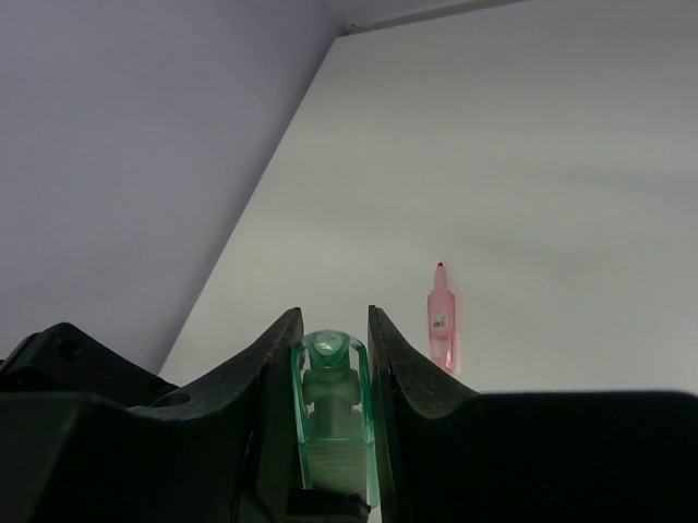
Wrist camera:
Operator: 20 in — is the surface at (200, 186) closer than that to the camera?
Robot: No
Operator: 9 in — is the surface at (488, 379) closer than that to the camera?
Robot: No
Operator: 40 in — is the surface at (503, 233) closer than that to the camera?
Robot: Yes
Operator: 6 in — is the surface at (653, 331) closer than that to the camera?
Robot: No
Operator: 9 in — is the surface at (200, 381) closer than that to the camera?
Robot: Yes
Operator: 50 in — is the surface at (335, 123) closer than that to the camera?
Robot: Yes
